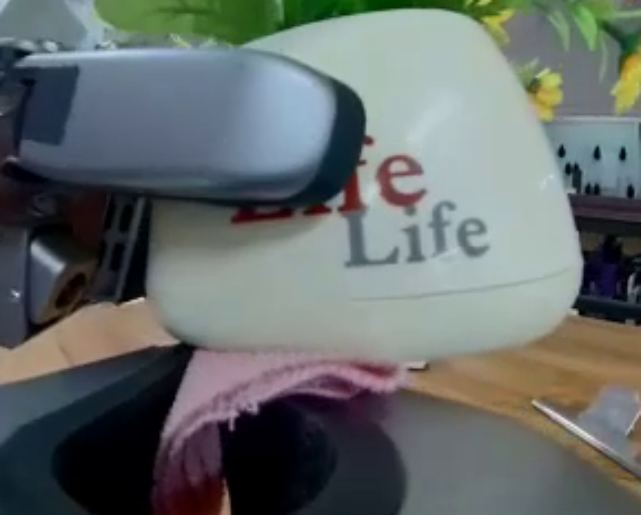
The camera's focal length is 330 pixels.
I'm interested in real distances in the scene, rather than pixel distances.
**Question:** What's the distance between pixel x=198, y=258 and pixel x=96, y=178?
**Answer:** Roughly 35 mm in a straight line.

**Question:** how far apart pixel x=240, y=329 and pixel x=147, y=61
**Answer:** About 69 mm.

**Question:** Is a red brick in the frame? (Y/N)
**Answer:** N

